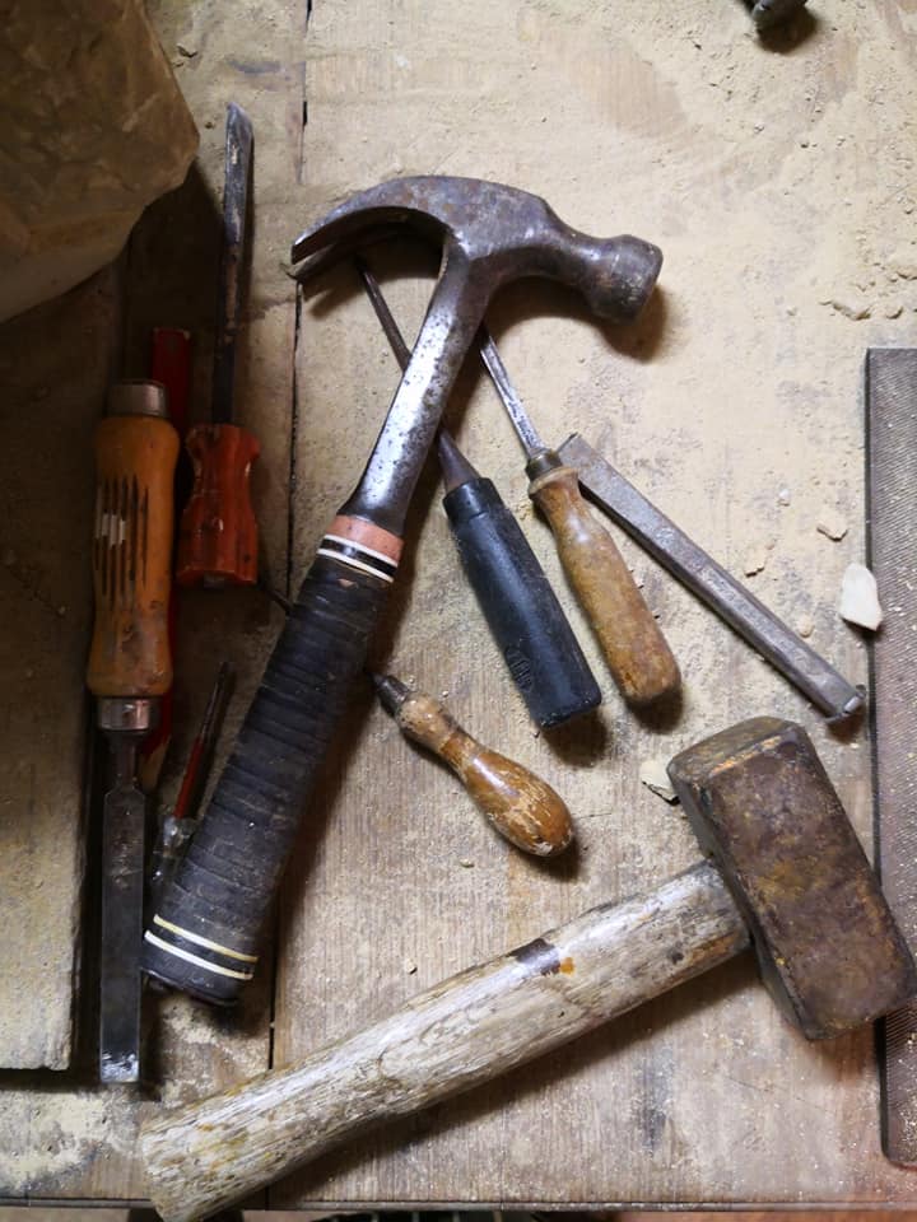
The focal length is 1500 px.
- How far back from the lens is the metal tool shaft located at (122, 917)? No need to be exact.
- 57 cm.
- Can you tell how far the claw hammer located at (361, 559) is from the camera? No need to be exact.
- Roughly 57 cm from the viewpoint.
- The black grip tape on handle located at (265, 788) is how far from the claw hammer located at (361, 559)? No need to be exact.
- It comes to 9 cm.
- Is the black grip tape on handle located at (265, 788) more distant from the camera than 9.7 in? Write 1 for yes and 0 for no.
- 1
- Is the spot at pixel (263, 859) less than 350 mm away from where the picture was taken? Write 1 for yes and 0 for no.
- 0
